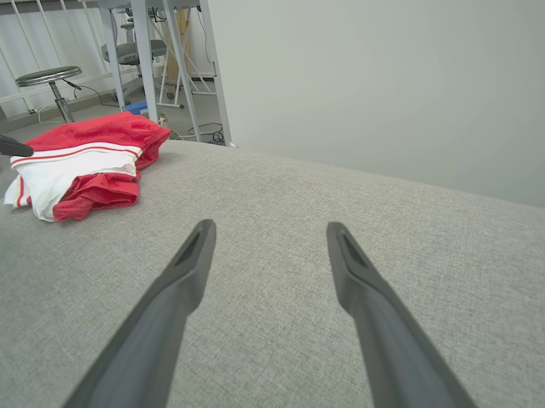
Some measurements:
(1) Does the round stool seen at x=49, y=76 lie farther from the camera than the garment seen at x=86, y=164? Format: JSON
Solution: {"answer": true}
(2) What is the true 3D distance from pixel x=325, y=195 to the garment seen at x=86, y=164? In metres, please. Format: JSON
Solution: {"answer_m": 0.296}
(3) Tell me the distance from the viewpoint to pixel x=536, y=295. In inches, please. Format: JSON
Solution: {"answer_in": 6.8}
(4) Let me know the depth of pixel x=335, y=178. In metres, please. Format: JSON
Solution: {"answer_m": 0.333}
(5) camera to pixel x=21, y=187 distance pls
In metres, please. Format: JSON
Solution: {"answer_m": 0.346}
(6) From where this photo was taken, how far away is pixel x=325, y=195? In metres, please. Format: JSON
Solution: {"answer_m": 0.293}
